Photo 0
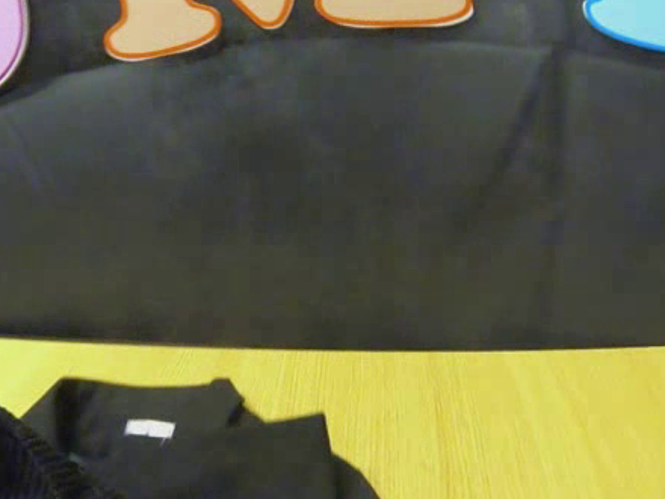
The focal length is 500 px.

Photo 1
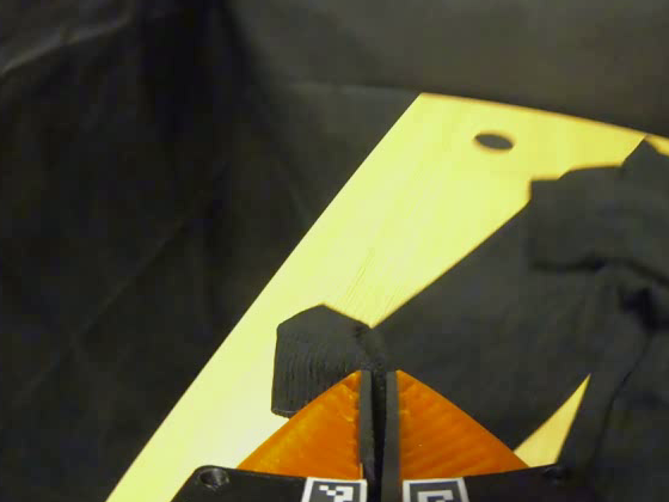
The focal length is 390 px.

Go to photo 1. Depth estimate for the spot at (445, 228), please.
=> 12.1 in
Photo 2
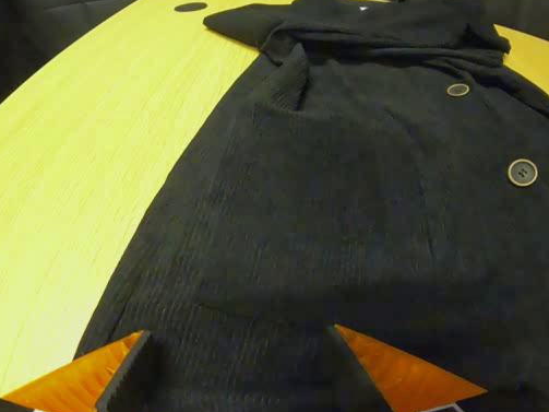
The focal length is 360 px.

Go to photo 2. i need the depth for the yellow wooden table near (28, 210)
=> 7.0 in
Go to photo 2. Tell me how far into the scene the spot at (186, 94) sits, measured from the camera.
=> 10.4 in
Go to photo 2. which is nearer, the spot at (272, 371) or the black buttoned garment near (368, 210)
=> the spot at (272, 371)
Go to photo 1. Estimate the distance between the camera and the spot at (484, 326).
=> 9.0 in
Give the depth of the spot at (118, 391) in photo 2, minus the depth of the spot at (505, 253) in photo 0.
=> -15.7 in
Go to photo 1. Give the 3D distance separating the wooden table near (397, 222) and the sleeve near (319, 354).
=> 6.4 in
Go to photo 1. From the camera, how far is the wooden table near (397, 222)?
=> 12.6 in
